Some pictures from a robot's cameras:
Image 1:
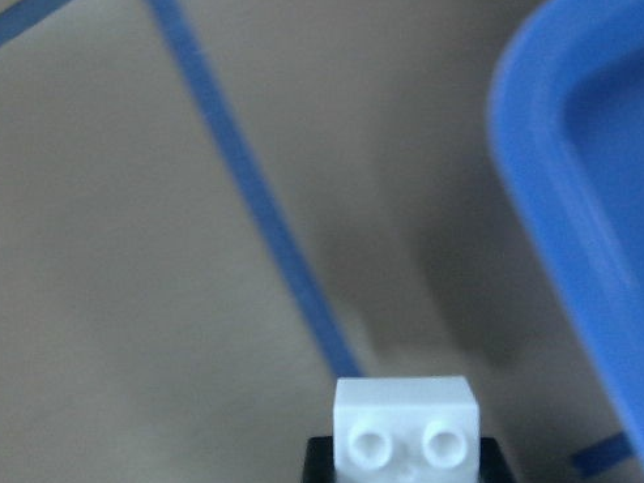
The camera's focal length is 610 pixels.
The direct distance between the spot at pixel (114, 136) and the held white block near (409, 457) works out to 16.8 cm.
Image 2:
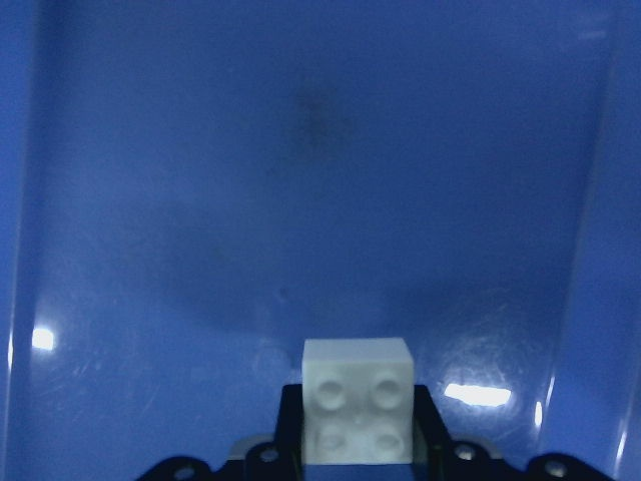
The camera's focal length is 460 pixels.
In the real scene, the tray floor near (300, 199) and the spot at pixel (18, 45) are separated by 12.1 cm, point to point.
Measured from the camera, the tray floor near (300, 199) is 17.8 cm away.
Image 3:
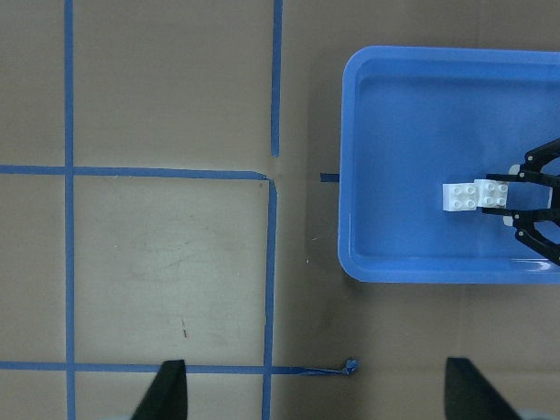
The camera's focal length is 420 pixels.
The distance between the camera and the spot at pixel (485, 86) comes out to 50.2 cm.
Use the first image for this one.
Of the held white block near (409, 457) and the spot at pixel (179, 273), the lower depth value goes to the held white block near (409, 457).
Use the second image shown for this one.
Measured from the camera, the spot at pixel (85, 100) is 17.9 cm away.
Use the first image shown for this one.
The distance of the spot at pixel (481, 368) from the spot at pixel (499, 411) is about 1.8 cm.
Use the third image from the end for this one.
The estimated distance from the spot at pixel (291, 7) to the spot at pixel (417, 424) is 15.7 cm.
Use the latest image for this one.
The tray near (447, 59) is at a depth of 46.9 cm.
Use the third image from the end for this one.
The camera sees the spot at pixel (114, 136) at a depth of 23.6 cm.
